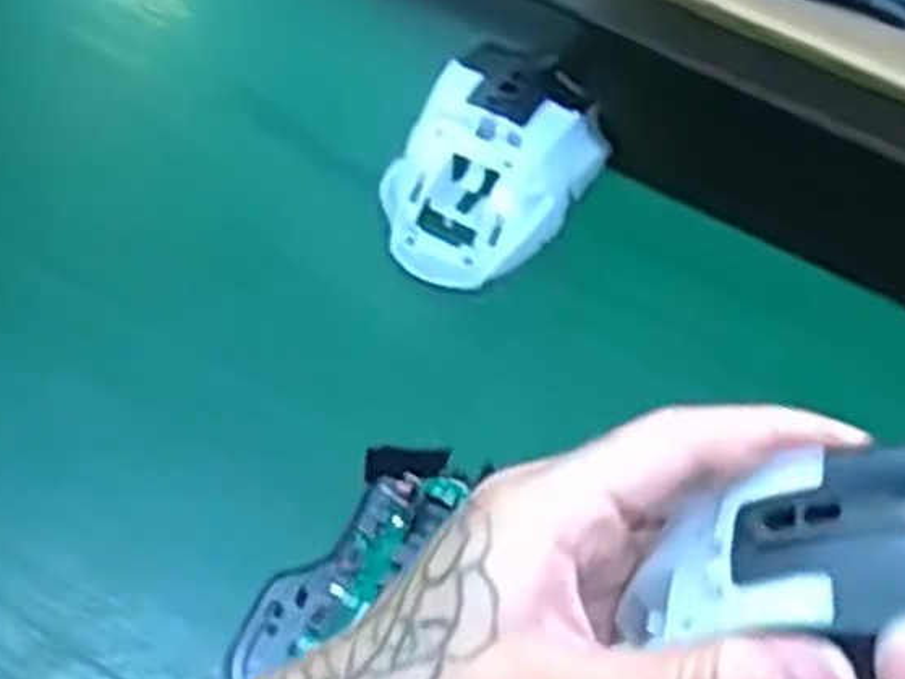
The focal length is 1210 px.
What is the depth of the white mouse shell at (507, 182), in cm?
45.6
